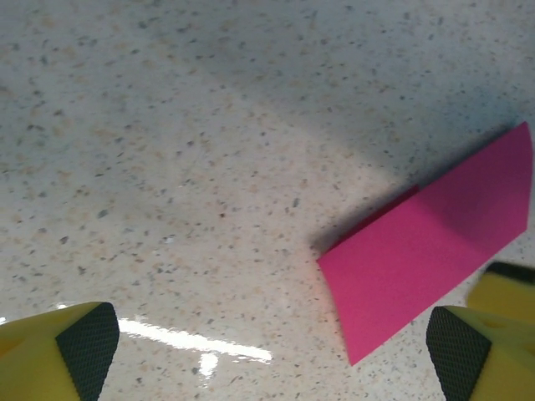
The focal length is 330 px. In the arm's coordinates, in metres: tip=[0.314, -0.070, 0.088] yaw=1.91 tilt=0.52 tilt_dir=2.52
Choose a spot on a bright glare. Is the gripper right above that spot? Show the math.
Bright glare: pixel (193, 341)
Going straight down, the gripper lands at: (206, 243)
Offset right in the image: about -0.009 m
Offset up in the image: about -0.053 m
Image right, in the arm's axes = (cos(yaw), sin(yaw)) = (cos(1.91), sin(1.91)) = (-0.333, 0.943)
Image up, in the arm's axes = (-sin(yaw), cos(yaw)) = (-0.943, -0.333)
Move = offset right * image right + offset up * image up = -0.009 * (-0.333, 0.943) + (-0.053) * (-0.943, -0.333) = (0.053, 0.009) m
New position = tip + move = (0.314, -0.070) + (0.053, 0.009) = (0.367, -0.061) m
Distance to move = sqrt(0.053^2 + 0.009^2) = 0.054 m
Lined up (within 0.02 m)? 0.054 >= 0.02, so no
